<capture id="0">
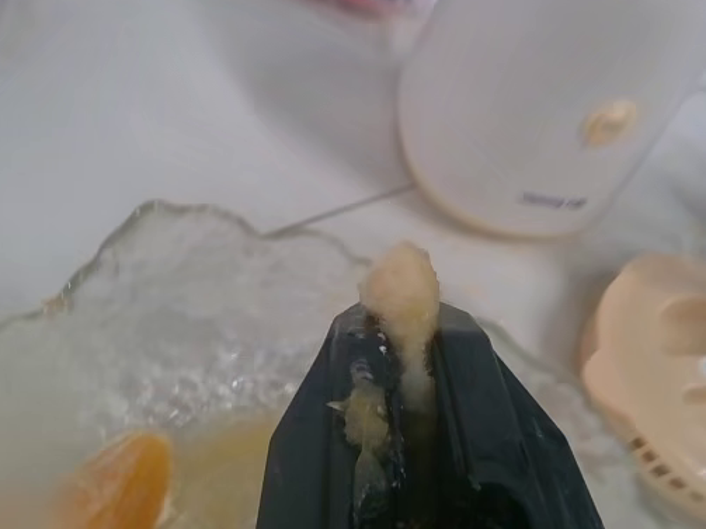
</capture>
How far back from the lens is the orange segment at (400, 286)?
Looks like 0.081 m.
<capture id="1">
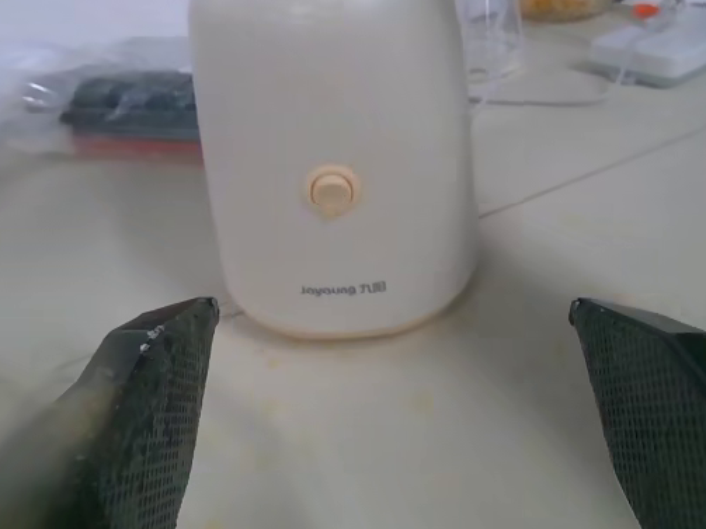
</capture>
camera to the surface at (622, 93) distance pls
It's about 0.485 m away.
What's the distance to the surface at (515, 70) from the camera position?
Approximately 0.548 m.
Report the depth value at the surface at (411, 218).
I'd say 0.233 m.
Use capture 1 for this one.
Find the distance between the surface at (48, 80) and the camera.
0.482 m or so.
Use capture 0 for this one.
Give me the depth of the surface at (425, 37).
I'd estimate 0.269 m.
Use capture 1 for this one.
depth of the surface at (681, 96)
0.468 m.
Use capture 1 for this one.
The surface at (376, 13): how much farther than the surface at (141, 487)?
It's 0.134 m farther away.
